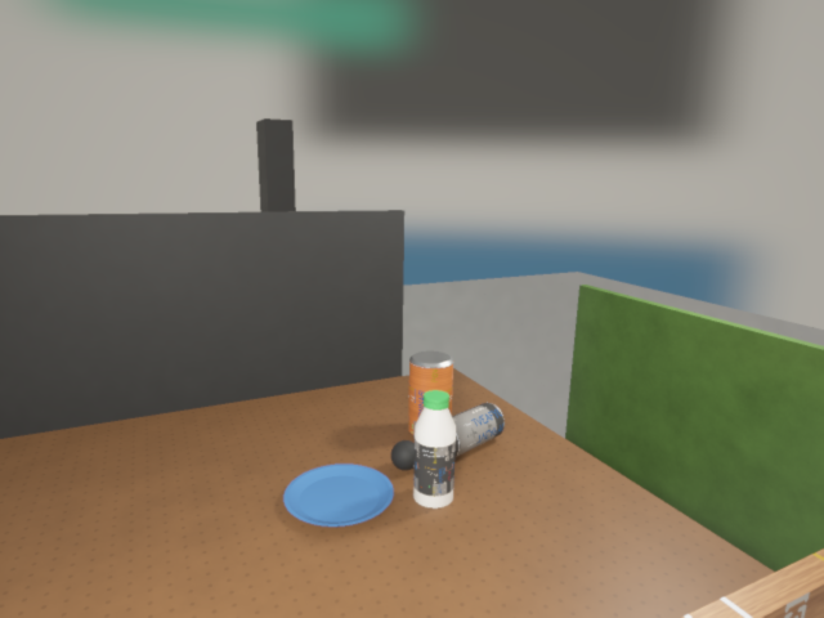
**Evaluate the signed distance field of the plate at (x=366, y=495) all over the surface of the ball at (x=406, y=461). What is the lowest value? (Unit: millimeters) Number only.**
23

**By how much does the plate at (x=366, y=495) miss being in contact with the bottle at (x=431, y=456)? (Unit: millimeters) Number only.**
25

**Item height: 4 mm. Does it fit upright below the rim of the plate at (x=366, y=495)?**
yes

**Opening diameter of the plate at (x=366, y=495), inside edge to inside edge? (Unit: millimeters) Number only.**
123

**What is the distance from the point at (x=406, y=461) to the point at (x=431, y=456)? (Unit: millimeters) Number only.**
87

